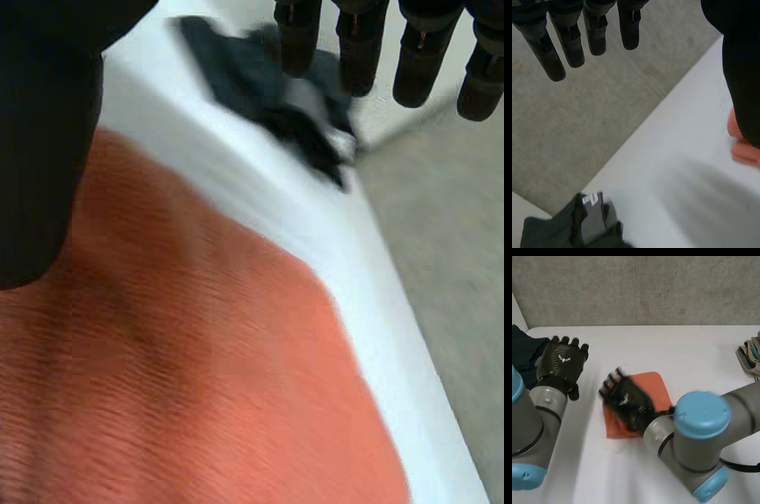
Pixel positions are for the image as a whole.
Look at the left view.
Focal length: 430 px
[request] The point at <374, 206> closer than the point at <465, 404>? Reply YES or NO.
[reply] NO.
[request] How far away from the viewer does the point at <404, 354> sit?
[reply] ~53.0 cm.
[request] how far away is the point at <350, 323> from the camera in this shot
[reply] ~42.7 cm.
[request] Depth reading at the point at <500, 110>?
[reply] ~72.7 cm.
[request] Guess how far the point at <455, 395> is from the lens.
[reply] ~60.4 cm.
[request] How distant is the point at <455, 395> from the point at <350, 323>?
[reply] ~29.7 cm.
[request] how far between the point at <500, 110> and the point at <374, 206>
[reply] ~27.3 cm.
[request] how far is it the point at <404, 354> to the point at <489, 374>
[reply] ~16.1 cm.
